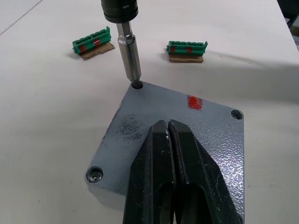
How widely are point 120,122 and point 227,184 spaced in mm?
62

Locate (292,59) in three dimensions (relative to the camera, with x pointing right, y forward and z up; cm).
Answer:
(19.6, 24.7, 7.1)

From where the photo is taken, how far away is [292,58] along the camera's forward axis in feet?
0.81

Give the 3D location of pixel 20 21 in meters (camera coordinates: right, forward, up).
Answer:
(-0.170, 0.237, 0.118)

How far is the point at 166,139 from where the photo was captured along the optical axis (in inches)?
3.17

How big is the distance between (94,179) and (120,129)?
0.089ft

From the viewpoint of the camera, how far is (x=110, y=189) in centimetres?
7.9

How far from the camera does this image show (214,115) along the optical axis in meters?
0.11

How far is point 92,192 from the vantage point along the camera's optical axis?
0.09 metres

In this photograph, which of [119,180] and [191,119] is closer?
[119,180]

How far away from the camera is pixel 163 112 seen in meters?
0.11

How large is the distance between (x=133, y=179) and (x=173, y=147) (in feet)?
0.08

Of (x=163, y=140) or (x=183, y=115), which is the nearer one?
(x=163, y=140)

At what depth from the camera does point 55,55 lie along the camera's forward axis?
0.686ft

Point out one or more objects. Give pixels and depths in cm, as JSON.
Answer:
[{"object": "lid", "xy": [159, 105], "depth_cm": 10.9}]

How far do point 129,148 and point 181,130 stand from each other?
27 mm

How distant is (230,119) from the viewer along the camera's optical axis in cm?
11.1

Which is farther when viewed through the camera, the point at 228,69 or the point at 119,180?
the point at 228,69
